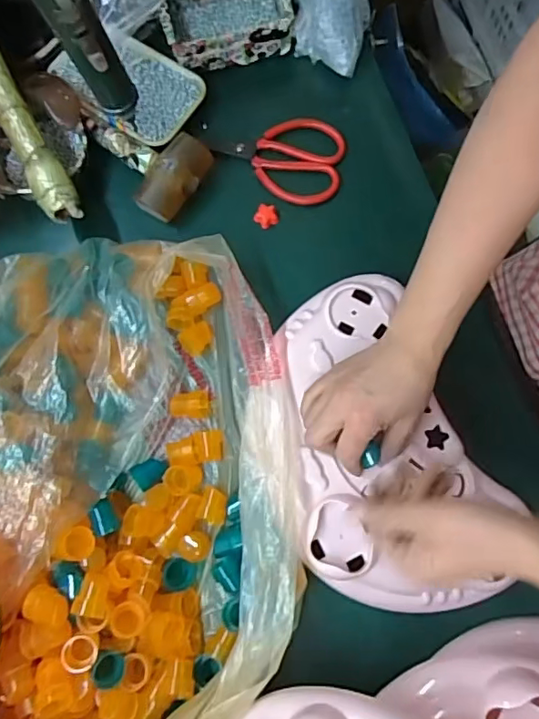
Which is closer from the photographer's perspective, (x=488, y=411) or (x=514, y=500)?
(x=514, y=500)

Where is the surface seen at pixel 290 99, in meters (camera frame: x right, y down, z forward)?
(0.026, -0.316, 0.638)

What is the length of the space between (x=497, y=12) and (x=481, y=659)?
107.8 centimetres

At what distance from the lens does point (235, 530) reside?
53.2 cm

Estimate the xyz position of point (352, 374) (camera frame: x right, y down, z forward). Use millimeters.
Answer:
(73, 12, 475)

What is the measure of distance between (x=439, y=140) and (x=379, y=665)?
31.32 inches

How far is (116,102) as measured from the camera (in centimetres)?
53.1

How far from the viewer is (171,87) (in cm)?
62.1

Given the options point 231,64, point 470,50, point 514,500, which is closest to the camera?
point 514,500

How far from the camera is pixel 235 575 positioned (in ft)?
1.705

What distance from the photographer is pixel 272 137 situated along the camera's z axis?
0.618 meters

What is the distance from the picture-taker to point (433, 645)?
0.521 meters

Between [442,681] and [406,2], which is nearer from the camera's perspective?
[442,681]

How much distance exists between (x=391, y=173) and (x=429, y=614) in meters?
0.454

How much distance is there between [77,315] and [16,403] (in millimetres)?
102

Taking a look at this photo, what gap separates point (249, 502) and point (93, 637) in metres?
0.169

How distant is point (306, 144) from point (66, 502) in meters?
0.457

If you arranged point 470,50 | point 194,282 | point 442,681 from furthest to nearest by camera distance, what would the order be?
point 470,50 → point 194,282 → point 442,681

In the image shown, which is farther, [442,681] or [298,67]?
[298,67]

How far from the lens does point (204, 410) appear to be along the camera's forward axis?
0.564 metres

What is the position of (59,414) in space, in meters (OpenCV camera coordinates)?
(-0.191, 0.048, 0.504)

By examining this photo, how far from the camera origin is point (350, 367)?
1.589ft

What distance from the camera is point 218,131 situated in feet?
2.047
